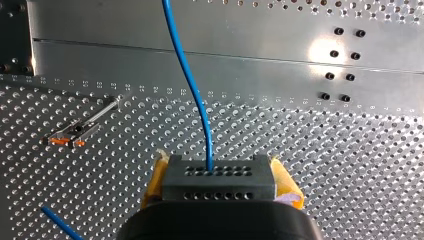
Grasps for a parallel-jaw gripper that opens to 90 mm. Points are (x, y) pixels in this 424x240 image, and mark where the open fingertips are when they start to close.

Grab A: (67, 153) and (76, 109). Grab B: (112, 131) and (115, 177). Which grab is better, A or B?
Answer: A

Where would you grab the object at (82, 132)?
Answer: [[43, 132], [106, 134]]

